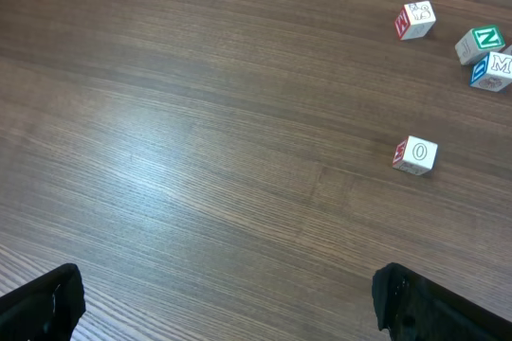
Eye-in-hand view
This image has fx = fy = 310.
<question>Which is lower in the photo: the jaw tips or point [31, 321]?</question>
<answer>point [31, 321]</answer>
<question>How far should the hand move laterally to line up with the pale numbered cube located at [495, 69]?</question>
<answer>0.303m to the right</answer>
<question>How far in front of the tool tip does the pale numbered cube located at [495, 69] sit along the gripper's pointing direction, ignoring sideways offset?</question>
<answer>0.299m</answer>
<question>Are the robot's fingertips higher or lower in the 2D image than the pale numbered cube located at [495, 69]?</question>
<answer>lower</answer>
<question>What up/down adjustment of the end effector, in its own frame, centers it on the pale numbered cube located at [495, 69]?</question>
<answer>0.023m up</answer>
